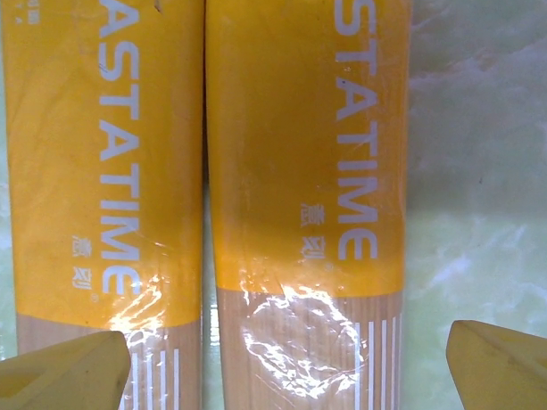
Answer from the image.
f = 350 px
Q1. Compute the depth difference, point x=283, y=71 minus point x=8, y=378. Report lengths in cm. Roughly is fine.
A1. 6

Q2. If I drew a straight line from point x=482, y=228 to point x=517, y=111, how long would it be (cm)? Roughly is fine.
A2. 5

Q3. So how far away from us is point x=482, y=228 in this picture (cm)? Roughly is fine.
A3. 16

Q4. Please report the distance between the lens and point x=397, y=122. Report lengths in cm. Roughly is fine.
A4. 13

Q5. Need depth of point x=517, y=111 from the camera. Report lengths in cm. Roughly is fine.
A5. 15

